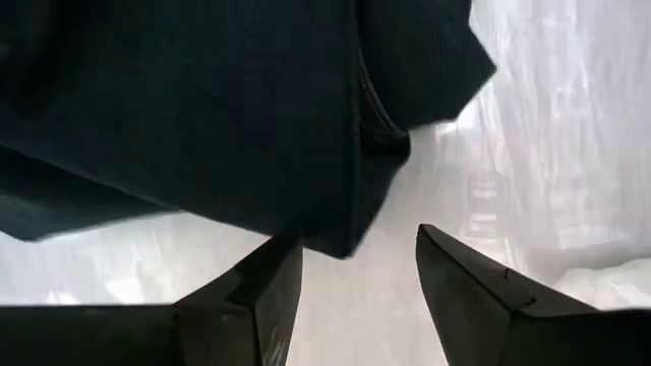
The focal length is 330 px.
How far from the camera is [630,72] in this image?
0.128m

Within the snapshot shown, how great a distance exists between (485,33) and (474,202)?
0.072 metres

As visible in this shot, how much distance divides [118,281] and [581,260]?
230 mm

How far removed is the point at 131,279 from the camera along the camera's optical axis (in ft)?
0.604

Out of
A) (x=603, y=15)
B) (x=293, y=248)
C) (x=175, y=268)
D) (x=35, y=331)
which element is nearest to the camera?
(x=35, y=331)

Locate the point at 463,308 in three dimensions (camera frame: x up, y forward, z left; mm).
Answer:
(-28, 75, -31)

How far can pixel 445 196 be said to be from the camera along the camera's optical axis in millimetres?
145

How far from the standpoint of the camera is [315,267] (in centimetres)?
16.2

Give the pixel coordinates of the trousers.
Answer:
[346, 203]

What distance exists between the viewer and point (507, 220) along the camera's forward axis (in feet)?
0.462

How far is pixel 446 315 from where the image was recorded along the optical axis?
83mm

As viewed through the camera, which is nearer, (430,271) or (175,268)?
(430,271)

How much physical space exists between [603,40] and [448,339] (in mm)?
133

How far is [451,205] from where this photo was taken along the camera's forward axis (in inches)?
5.71

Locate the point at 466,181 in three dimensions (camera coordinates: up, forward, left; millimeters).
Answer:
(1, 144, -61)

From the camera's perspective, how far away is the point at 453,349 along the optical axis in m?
0.080

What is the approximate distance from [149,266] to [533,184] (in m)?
0.196

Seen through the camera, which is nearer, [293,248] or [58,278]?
[293,248]
